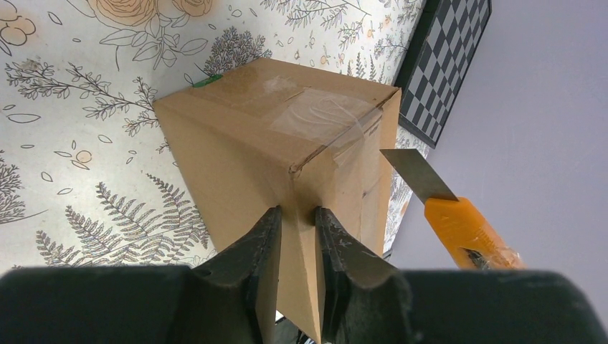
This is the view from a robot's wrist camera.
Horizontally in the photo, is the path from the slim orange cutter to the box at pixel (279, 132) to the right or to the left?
left
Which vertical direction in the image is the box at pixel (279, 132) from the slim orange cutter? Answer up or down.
up
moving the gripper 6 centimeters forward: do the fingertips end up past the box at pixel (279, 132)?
yes
